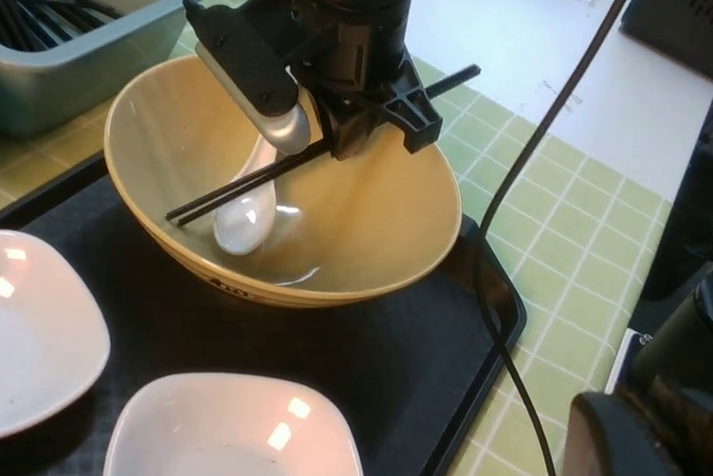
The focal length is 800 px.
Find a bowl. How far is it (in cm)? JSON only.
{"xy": [369, 206], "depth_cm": 54.7}
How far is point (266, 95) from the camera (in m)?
0.401
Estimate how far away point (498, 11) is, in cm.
90.6
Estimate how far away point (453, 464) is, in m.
0.462
